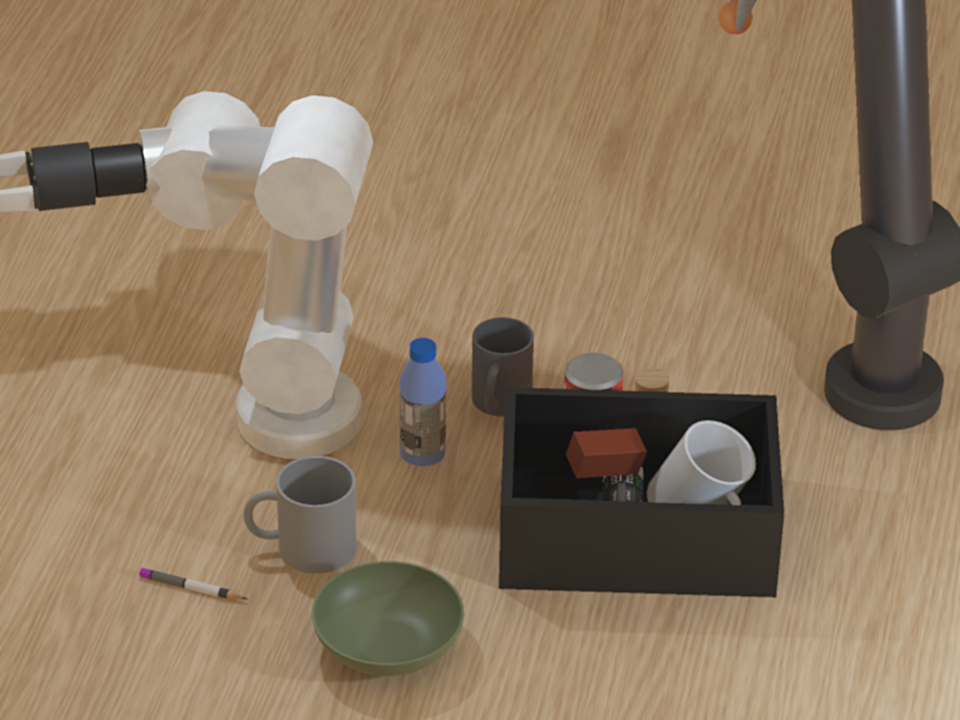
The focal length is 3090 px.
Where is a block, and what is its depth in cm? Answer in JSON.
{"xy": [606, 453], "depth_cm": 335.5}
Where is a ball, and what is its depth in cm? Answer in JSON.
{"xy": [731, 18], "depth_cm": 358.6}
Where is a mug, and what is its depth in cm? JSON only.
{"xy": [311, 514], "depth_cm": 330.3}
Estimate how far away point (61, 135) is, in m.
4.01
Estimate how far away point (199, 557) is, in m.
3.37
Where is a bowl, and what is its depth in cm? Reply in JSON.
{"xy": [388, 617], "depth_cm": 329.5}
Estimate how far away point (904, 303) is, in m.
3.46
